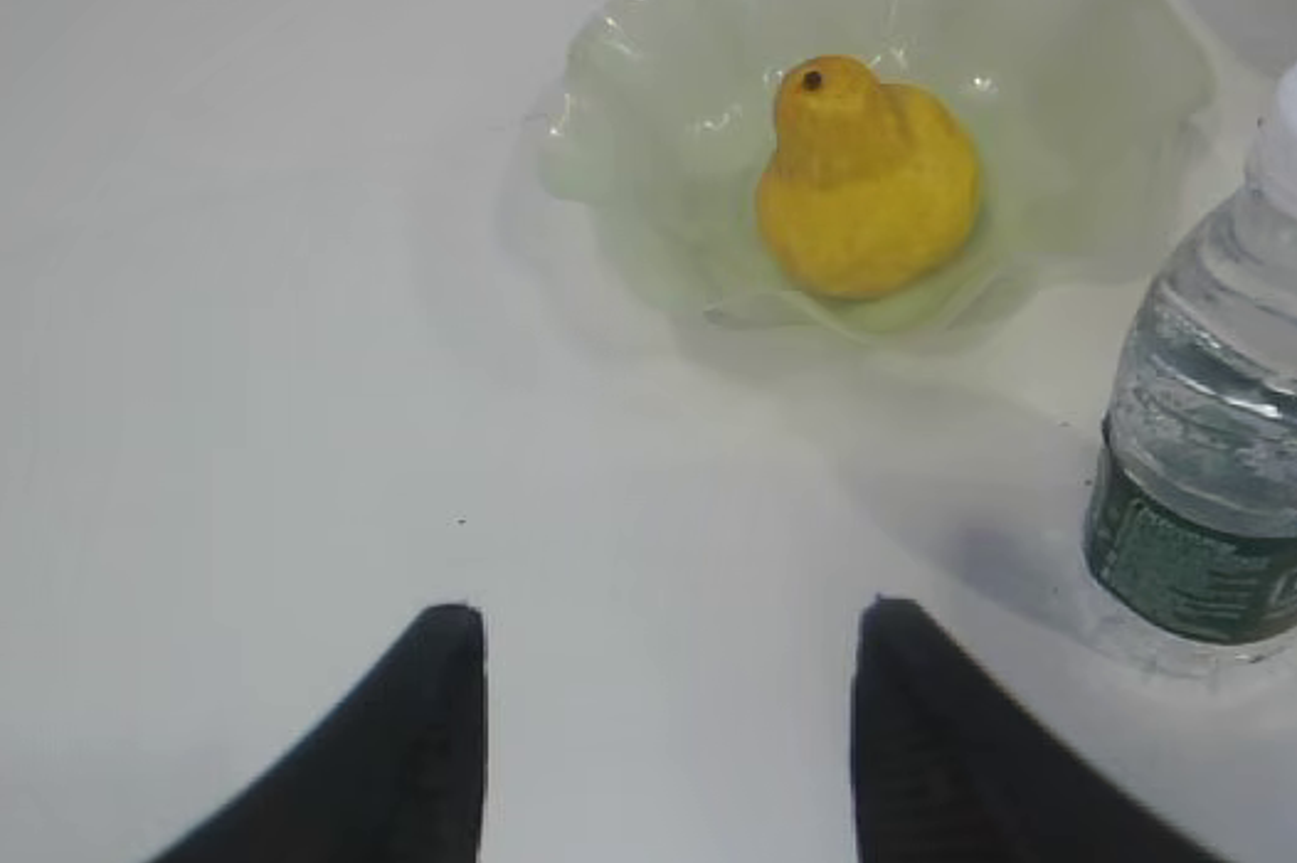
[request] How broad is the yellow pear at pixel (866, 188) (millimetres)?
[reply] 69 mm.
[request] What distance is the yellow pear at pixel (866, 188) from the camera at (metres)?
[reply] 0.38 m.
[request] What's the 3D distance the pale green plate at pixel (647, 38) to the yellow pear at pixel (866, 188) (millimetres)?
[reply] 128 mm.
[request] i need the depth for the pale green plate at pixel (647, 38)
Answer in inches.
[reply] 18 in.
